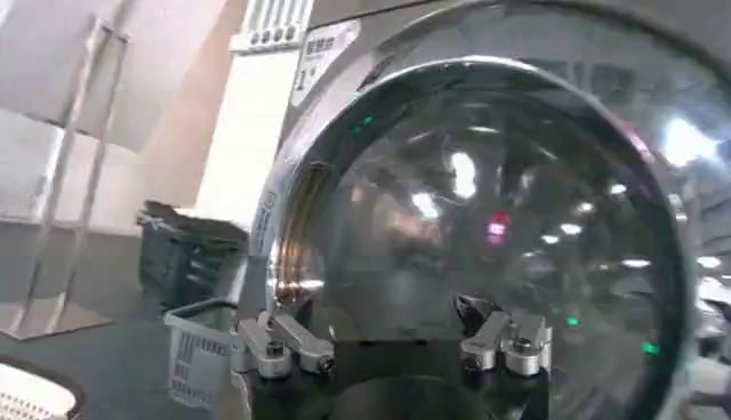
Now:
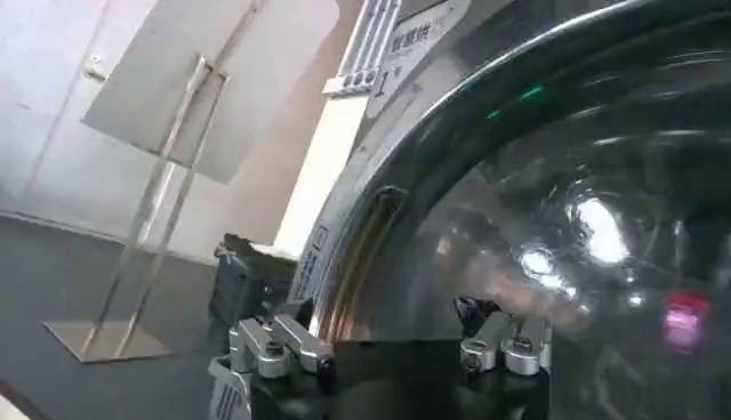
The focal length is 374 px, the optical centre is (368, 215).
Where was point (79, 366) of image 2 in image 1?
[17, 344]
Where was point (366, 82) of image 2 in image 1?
[274, 41]
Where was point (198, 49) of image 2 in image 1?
[91, 12]
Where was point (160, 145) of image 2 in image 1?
[63, 116]
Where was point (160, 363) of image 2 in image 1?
[103, 330]
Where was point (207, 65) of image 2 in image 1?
[105, 28]
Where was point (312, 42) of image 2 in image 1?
[215, 0]
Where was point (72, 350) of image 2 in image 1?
[7, 332]
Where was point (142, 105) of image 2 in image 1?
[35, 73]
